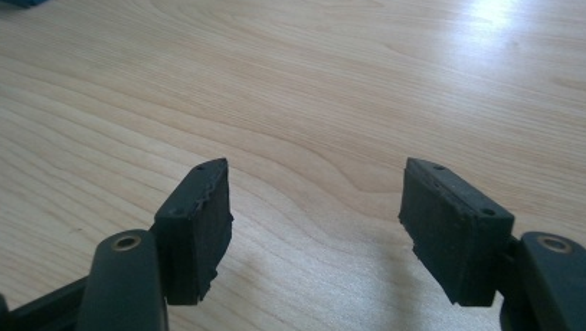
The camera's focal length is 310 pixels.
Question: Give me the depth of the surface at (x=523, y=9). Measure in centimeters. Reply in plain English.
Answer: The depth of the surface at (x=523, y=9) is 21.4 centimeters.

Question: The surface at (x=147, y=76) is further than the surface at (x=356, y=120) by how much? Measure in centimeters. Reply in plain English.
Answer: Subtracting the depth of the surface at (x=356, y=120) from that of the surface at (x=147, y=76) gives 3.4 centimeters.

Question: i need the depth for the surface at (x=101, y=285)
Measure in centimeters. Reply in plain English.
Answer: The surface at (x=101, y=285) sits 5.2 centimeters from the camera.

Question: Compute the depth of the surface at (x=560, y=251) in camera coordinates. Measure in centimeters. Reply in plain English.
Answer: The surface at (x=560, y=251) appears at a camera distance of 6.1 centimeters.

